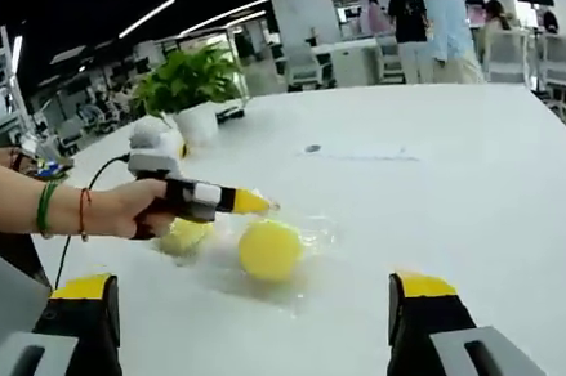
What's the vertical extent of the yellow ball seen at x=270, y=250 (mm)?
About 69 mm

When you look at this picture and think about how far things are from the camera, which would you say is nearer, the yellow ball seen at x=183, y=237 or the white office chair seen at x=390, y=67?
The yellow ball

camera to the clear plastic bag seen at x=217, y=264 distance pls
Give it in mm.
About 371 mm

